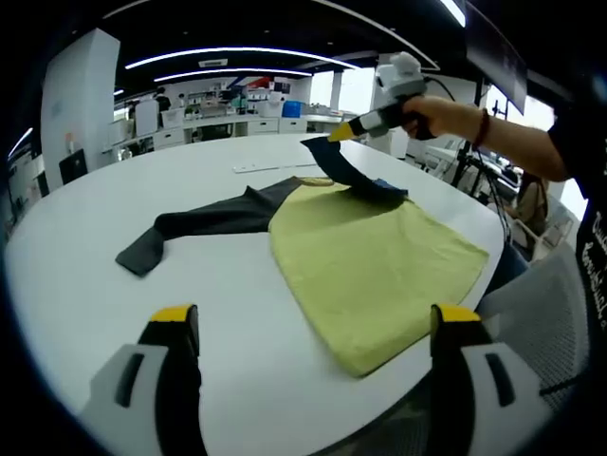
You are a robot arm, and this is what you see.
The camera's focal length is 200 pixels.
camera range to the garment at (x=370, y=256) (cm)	28.2
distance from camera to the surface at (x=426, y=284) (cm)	24.0
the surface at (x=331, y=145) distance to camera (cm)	31.9
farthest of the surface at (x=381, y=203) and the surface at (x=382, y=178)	surface at (x=382, y=178)
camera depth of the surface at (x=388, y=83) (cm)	23.2
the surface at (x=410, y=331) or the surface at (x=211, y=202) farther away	surface at (x=211, y=202)
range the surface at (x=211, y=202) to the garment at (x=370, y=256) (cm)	32.2
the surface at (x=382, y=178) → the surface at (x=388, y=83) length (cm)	38.3
